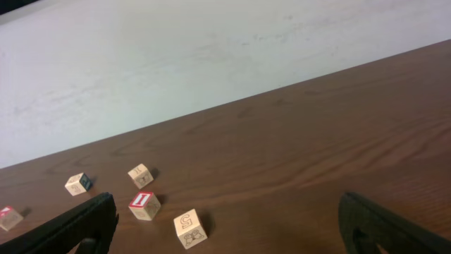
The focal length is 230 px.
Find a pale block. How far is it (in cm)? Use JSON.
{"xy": [79, 183], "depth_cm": 45.1}
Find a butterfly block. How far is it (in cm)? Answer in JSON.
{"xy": [139, 175], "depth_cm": 40.8}
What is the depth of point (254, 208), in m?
0.312
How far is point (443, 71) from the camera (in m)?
0.455
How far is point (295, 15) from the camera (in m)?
0.549
